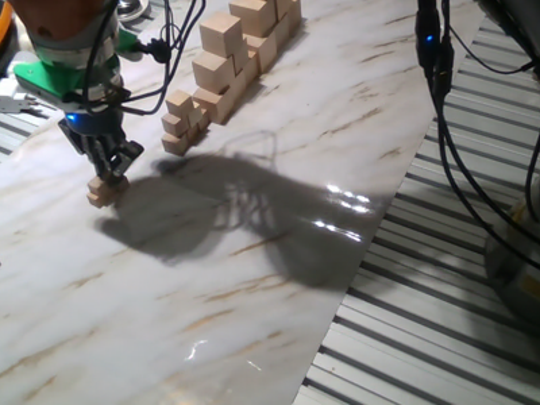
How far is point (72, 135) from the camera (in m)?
0.897
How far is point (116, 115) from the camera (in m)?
0.833
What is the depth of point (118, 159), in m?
0.905
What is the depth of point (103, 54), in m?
0.737
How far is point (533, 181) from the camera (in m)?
0.708
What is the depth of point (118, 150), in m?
0.893
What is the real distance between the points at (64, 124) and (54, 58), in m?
0.191
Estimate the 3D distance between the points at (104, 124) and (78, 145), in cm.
10.9
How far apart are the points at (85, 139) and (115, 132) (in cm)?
5.5
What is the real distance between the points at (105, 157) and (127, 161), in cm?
3.8
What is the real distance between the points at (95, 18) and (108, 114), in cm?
16.3
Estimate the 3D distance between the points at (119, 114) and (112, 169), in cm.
10.1
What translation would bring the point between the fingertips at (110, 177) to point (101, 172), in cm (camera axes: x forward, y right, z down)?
0.0, -1.2, -0.8
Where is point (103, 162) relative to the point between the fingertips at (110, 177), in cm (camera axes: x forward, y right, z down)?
-0.7, -0.8, -2.3
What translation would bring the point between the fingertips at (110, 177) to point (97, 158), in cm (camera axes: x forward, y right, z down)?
-2.4, -1.1, -2.9
